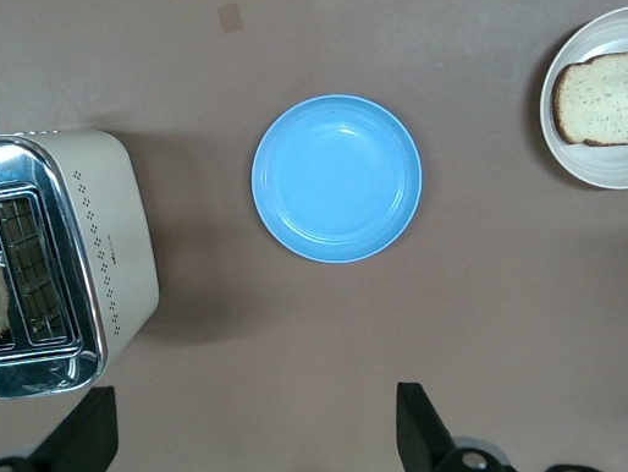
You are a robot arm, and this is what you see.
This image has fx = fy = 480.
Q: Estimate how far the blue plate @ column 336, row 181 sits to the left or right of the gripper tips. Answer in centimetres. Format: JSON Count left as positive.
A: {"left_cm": -6.6}
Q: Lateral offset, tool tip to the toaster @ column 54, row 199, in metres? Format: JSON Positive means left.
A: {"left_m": 0.198}
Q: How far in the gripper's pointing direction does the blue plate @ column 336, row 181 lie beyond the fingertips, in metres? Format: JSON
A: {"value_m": 0.417}
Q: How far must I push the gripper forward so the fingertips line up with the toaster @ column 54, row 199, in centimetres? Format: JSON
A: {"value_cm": 25.6}
